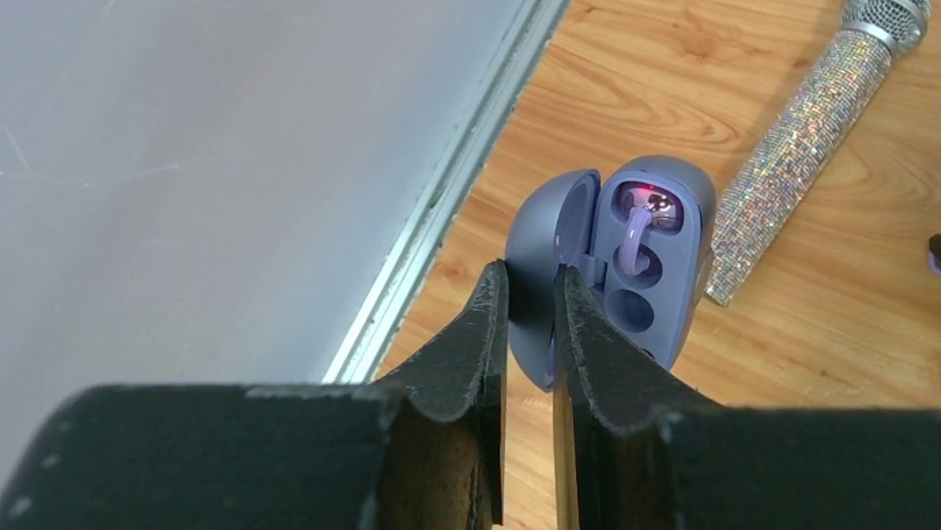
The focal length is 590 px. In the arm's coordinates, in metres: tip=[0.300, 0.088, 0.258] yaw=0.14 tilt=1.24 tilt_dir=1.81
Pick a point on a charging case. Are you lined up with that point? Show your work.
Charging case: at (633, 267)
Where the gripper would land if lowered vertically: (639, 360)
Gap right in the image ≈ 0.024 m
Gap up in the image ≈ 0.002 m
Image right, in the arm's axes = (cos(yaw), sin(yaw)) = (cos(0.14), sin(0.14)) = (0.990, 0.140)
Image up, in the arm's axes = (-sin(yaw), cos(yaw)) = (-0.140, 0.990)
Move = gap right · image right + gap up · image up = 0.024 · (0.990, 0.140) + 0.002 · (-0.140, 0.990) = (0.023, 0.005) m
Target = tip + move = (0.300, 0.088) + (0.023, 0.005) = (0.323, 0.093) m
Length of the move = √(0.023² + 0.005²) = 0.024 m
Lined up (within 0.02 m)? 0.024 ≥ 0.02, so no
